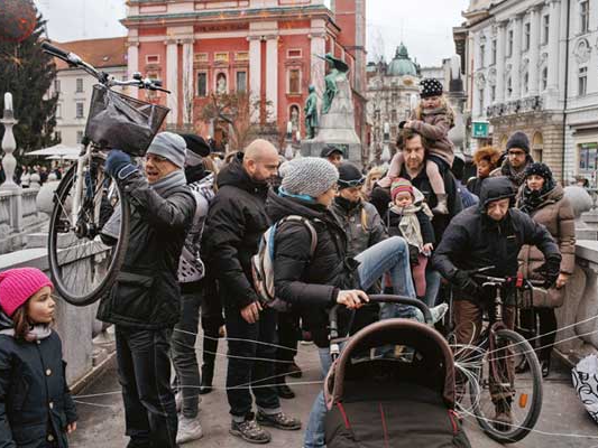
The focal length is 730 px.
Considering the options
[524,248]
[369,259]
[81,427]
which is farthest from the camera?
[524,248]

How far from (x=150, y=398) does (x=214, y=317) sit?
5.01 ft

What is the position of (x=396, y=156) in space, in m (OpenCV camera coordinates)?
(0.87, -0.61, 6.49)

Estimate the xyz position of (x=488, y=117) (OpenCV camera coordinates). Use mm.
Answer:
(17355, -9807, 66289)

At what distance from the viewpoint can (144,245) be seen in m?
4.29

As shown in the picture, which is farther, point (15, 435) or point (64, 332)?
point (64, 332)

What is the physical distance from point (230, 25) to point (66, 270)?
6868cm

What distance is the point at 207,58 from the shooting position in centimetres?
7241

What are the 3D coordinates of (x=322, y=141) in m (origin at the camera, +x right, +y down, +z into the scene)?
(0.75, -2.63, 23.16)

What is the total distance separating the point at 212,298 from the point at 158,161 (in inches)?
65.0

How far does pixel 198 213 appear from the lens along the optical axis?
5047 millimetres

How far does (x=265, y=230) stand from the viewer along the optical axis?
5.23 metres

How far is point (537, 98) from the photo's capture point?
56113 mm

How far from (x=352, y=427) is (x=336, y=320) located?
0.95 m

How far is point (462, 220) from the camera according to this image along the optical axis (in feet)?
17.7

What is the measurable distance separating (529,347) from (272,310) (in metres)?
1.82

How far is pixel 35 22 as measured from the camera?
5124 millimetres

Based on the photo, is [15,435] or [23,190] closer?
[15,435]

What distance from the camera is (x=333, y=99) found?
2526 cm

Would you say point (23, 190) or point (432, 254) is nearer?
point (432, 254)

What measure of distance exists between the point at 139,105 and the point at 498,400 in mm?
3204

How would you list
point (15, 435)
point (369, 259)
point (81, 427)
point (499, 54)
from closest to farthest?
point (15, 435), point (369, 259), point (81, 427), point (499, 54)

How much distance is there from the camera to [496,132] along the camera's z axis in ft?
212
